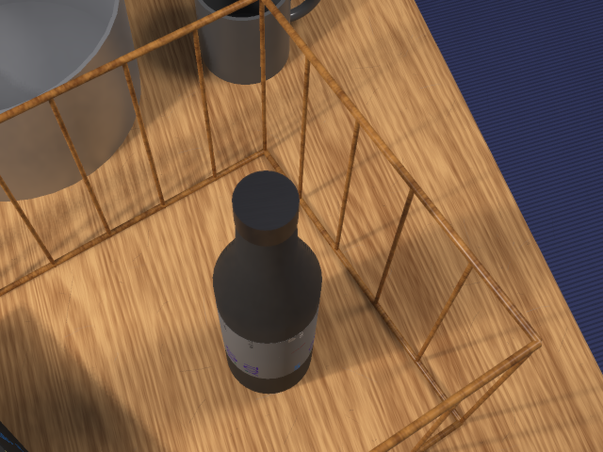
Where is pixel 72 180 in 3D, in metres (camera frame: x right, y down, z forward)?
(-0.174, -0.035, 0.611)

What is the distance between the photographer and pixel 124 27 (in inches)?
22.61

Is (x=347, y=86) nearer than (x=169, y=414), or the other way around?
(x=169, y=414)

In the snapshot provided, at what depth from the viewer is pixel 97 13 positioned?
2.213 feet

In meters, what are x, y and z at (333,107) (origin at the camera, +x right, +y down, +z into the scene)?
(0.026, -0.096, 0.655)

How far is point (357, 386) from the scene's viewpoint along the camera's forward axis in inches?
21.88

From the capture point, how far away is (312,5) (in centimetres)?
66.5

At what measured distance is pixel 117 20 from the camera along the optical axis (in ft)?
1.798

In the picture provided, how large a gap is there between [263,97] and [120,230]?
0.147 metres

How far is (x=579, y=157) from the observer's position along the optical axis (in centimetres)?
168.8

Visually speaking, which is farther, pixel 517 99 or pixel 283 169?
pixel 517 99

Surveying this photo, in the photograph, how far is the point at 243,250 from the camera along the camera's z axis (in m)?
0.381

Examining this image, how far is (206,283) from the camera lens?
1.920 ft

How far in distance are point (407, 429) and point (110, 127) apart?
1.144 feet

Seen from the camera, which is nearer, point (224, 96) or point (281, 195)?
point (281, 195)

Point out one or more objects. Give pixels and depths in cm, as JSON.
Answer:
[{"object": "bottle", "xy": [268, 286], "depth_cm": 40.2}]

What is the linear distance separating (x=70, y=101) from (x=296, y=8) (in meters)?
0.222

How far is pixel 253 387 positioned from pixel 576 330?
235 mm
